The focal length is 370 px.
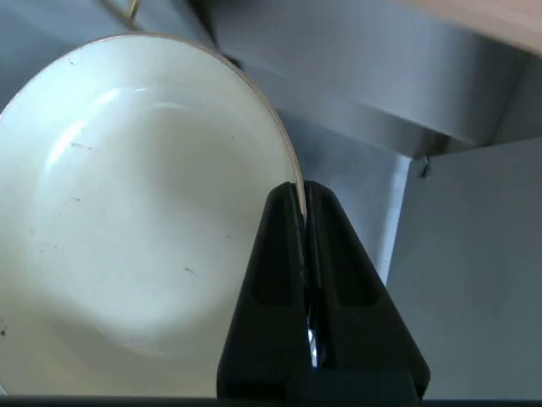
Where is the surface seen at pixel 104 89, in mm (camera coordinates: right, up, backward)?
(-104, 70, -227)

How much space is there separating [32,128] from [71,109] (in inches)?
1.12

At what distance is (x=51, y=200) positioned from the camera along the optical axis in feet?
0.813

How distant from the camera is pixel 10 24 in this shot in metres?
0.686

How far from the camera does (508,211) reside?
1.333 feet

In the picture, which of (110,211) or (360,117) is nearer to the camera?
(110,211)

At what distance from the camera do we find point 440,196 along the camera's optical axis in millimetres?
596

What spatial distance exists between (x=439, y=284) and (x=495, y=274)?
0.459ft

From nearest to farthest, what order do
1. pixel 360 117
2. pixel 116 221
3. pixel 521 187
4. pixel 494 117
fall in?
1. pixel 116 221
2. pixel 521 187
3. pixel 494 117
4. pixel 360 117

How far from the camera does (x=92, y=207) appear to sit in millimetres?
242

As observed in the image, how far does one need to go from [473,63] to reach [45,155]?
20.00 inches

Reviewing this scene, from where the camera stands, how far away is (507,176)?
422 millimetres

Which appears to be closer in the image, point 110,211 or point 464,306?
point 110,211

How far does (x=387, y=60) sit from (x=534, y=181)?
0.801 feet

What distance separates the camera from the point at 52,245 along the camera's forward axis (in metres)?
0.246

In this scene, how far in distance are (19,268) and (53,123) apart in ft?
0.321

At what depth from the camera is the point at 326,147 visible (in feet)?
3.029

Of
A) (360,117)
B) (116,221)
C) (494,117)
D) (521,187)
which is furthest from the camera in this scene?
(360,117)

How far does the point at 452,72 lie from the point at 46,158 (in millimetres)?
487

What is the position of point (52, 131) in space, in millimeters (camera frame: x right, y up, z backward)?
(-143, 47, -239)

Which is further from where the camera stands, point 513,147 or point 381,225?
point 381,225

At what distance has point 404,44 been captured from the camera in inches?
19.73

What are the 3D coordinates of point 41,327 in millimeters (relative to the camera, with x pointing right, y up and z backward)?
(-144, -78, -229)
